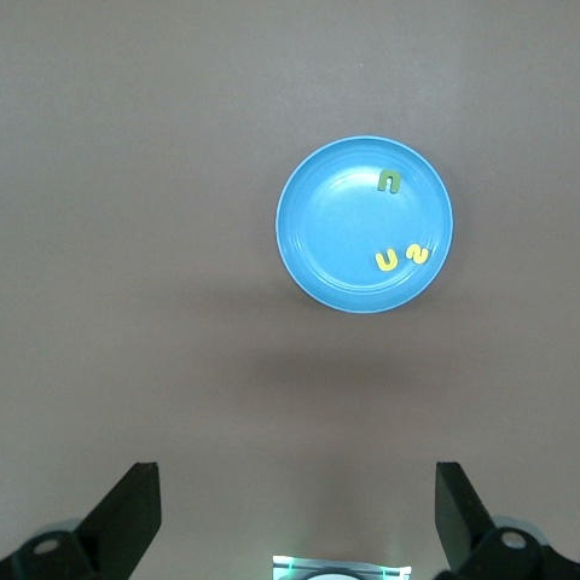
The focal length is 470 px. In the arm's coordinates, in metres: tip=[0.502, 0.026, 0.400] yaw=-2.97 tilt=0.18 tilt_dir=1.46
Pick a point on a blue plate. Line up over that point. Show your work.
Blue plate: at (325, 231)
Going straight down, the gripper lands at: (337, 259)
Gap right in the picture ≈ -0.013 m
Gap up in the picture ≈ 0.033 m
Picture right, in the arm's axes = (cos(yaw), sin(yaw)) = (cos(-2.97), sin(-2.97)) = (-0.985, -0.171)
Picture up, in the arm's axes = (-sin(yaw), cos(yaw)) = (0.171, -0.985)
Move = gap right × picture right + gap up × picture up = -0.013 × (-0.985, -0.171) + 0.033 × (0.171, -0.985) = (0.018, -0.030) m
New position = tip + move = (0.502, 0.026) + (0.018, -0.030) = (0.520, -0.004) m
Distance to move = √(0.018² + (-0.030)²) = 0.035 m
Lined up before moving (within 0.02 m)? 0.035 ≥ 0.02, so no
